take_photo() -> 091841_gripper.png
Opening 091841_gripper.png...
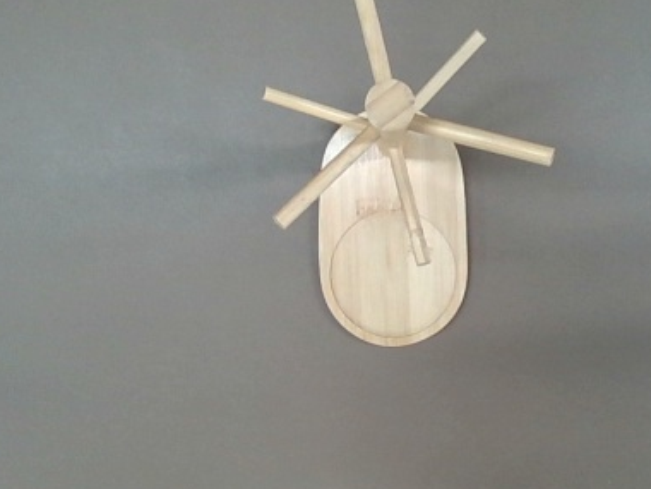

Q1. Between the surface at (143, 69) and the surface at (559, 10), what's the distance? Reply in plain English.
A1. Just about 38.2 cm.

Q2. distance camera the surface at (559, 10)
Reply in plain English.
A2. I'd estimate 59.6 cm.

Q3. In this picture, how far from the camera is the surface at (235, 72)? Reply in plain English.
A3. Looks like 63.1 cm.

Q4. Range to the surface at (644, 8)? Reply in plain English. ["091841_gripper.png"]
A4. Depth: 58.9 cm.

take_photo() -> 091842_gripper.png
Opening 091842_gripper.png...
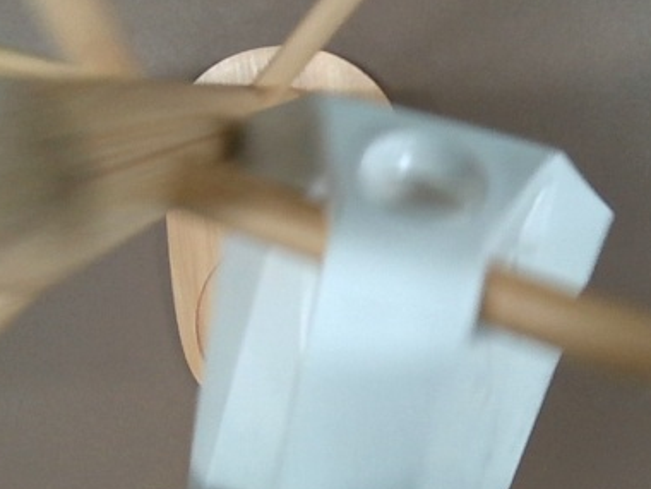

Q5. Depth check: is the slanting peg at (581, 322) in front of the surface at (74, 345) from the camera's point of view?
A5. yes

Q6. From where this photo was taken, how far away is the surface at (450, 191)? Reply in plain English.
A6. Roughly 10.1 cm.

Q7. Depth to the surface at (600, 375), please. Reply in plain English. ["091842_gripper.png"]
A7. Roughly 39.1 cm from the viewpoint.

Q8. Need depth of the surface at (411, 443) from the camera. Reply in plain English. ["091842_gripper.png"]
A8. Somewhere near 10.3 cm.

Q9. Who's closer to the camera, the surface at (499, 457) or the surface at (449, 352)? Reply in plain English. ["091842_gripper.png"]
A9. The surface at (449, 352), it seems.

